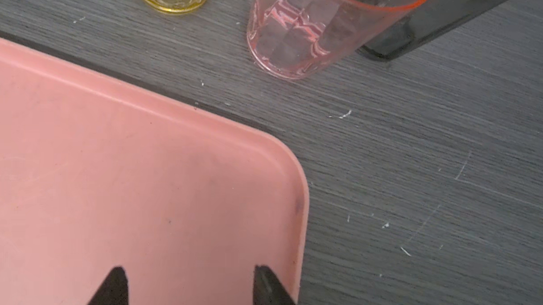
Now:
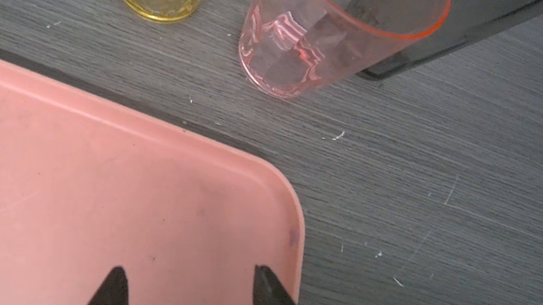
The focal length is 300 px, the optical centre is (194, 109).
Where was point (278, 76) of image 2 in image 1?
[283, 58]
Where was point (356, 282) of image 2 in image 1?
[362, 250]
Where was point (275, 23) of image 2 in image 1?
[273, 6]
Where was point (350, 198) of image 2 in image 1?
[357, 172]
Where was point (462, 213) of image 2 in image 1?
[475, 188]
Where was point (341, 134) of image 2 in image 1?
[348, 112]
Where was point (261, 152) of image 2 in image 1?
[269, 129]
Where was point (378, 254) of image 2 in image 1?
[385, 225]
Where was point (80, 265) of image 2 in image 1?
[106, 225]
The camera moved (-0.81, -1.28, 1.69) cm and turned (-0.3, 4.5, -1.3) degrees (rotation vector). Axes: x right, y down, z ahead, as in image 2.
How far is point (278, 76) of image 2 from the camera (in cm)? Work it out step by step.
Match in image 1: (283, 58)
Lens distortion: small
Corrected for the turn = (283, 58) rotated by (0.3, -4.5, 1.3) degrees = (259, 59)
Shift in x = 259 − 278 = -19 px
Pixels from centre = 259 − 194 = 65 px
Depth = (focal length × move right − pixels from centre × move ahead) / shift = (300 × (-0.81) − 65 × 1.69) / (-19) = (-243 − 109.85) / (-19) = -352.85 / (-19) = 18.6 cm
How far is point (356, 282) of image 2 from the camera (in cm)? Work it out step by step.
Match in image 1: (362, 250)
Lens distortion: small, but non-square pixels can throw off triangulation
Depth by eye ≈ 17.6 cm
